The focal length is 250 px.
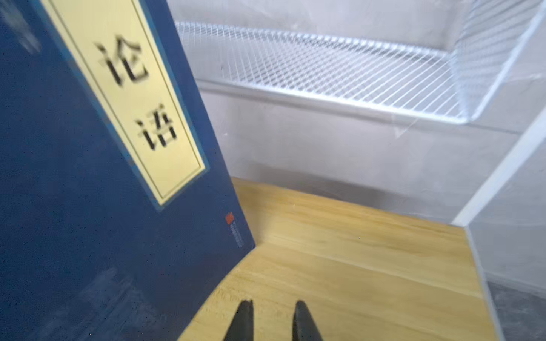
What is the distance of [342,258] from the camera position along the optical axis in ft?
0.63

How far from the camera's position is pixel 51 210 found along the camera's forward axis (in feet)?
0.29

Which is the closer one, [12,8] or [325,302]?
[12,8]

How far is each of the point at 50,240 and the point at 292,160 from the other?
340 mm

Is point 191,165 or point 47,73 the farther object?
point 191,165

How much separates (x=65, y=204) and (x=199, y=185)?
0.06m

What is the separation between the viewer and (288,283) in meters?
0.18

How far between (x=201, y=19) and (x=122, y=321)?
1.018 ft

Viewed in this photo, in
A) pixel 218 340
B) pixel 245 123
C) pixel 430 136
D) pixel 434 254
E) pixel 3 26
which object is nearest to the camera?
pixel 3 26

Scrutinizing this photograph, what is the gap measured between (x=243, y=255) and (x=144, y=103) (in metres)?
0.12

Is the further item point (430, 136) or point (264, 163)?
point (264, 163)

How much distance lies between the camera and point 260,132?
39.6 centimetres

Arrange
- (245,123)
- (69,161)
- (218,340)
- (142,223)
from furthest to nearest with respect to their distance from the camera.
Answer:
1. (245,123)
2. (218,340)
3. (142,223)
4. (69,161)

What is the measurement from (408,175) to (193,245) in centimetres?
32.0

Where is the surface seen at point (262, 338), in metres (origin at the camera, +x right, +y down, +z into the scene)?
(-0.006, 0.096, 0.156)

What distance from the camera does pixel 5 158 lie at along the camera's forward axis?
76 millimetres

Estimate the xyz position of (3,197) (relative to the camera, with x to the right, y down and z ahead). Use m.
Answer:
(-0.083, 0.008, 0.078)

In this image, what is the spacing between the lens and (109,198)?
0.339ft

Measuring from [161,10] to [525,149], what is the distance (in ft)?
0.72

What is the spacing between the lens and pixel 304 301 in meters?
0.17

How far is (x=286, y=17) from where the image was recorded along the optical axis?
0.28m

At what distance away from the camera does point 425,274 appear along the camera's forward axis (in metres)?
0.18

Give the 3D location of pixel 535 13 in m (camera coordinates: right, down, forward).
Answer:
(0.135, -0.076, 0.131)
